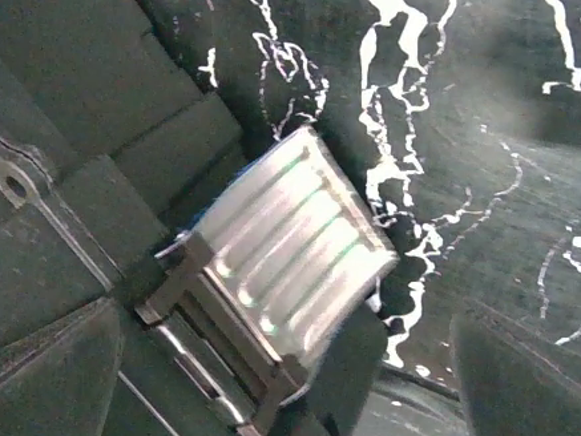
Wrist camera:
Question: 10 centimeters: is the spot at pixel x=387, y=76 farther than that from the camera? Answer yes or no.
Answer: yes

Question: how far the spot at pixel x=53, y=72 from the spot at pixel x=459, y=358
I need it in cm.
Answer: approx. 14.8 centimeters

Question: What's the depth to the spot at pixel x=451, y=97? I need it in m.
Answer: approx. 0.194 meters

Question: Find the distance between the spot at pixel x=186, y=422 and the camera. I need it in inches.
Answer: approx. 6.2 inches

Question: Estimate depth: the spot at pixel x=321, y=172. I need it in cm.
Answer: approx. 21.3 centimeters

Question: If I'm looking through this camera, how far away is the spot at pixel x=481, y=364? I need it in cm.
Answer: approx. 12.3 centimeters

